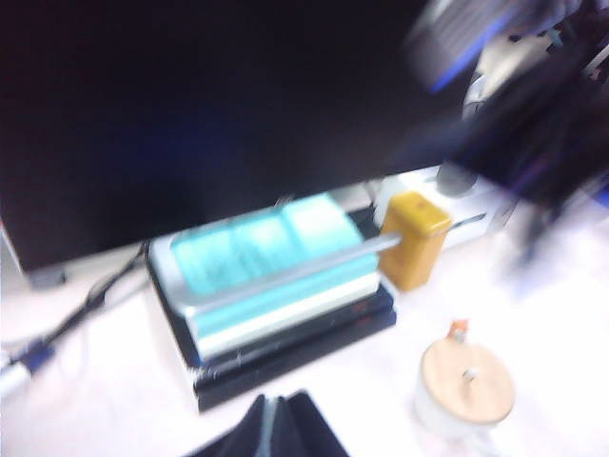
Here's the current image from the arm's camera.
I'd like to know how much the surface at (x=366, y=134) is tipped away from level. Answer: 89°
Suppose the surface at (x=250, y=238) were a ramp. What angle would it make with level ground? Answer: 0°
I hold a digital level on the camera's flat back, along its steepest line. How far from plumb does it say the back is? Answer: 42°
